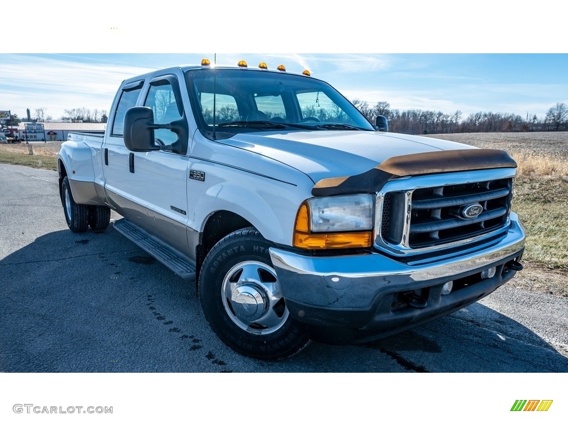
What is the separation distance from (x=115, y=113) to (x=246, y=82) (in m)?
1.99

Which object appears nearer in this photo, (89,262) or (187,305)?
(187,305)

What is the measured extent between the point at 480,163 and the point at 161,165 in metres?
2.41

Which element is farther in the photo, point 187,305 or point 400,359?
point 187,305

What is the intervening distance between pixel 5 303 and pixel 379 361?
3071mm

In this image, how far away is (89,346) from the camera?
113 inches

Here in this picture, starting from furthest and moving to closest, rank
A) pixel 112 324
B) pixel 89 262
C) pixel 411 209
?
pixel 89 262 > pixel 112 324 > pixel 411 209

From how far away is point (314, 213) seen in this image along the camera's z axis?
218 cm

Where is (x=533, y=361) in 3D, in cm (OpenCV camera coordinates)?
(162, 96, 275)

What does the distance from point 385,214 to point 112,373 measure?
1.87m

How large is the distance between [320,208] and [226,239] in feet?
2.58

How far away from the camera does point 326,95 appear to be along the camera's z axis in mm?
4133

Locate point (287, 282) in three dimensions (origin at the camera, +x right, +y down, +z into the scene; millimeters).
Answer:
(16, 366, 2254)

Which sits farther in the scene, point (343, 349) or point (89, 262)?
point (89, 262)

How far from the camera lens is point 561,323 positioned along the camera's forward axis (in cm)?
328

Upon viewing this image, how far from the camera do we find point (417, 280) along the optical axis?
2188 millimetres

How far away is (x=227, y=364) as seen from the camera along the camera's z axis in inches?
105

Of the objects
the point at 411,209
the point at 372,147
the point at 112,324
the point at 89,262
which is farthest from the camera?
the point at 89,262

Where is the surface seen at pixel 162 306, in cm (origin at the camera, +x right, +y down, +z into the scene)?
(-102, 78, 357)

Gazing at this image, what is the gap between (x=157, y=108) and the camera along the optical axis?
3891 mm

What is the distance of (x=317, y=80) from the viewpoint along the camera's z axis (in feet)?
14.2

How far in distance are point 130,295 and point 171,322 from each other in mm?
741

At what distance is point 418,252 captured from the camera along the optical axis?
7.54ft
